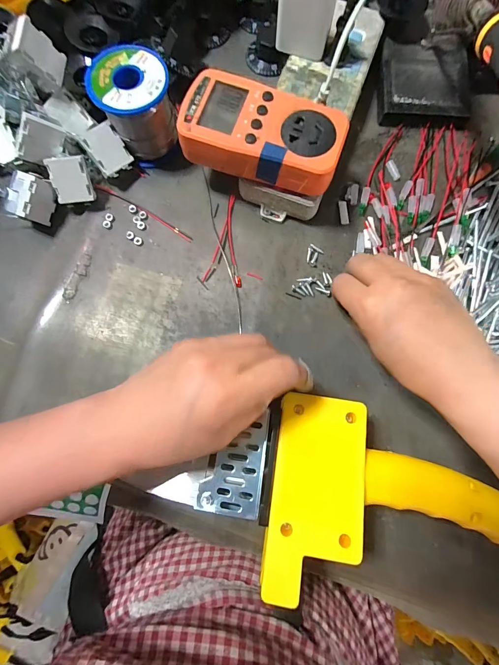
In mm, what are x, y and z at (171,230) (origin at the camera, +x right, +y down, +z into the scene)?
(-72, -95, 298)

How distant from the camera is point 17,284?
0.925 feet

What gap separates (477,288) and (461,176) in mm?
114

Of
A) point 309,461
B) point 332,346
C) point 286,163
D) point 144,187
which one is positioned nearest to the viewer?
point 309,461

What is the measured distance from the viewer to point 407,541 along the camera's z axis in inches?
10.03

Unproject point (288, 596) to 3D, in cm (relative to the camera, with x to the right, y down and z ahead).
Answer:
(2.3, 15.7, 19.0)

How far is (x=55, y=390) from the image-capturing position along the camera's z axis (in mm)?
264

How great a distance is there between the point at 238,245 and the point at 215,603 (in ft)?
0.995

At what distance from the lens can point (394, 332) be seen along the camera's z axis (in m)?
0.204

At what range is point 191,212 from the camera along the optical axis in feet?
0.990

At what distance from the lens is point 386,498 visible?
0.216 m

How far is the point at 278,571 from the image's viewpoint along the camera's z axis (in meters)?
0.194

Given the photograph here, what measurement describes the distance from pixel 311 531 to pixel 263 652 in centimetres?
9.8

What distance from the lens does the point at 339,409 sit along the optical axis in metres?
0.227

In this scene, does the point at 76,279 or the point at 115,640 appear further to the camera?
the point at 76,279

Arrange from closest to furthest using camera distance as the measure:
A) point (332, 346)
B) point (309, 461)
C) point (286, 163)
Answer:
point (309, 461) → point (286, 163) → point (332, 346)

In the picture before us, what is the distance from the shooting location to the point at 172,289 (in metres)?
0.288

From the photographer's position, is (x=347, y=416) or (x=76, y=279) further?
(x=76, y=279)

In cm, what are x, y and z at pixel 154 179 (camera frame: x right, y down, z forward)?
(-9.2, -14.8, 31.0)

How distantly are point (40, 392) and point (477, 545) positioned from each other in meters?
0.372

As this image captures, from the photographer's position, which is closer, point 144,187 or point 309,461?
point 309,461

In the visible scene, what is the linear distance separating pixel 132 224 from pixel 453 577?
1.316 feet

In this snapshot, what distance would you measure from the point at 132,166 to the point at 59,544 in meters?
0.516
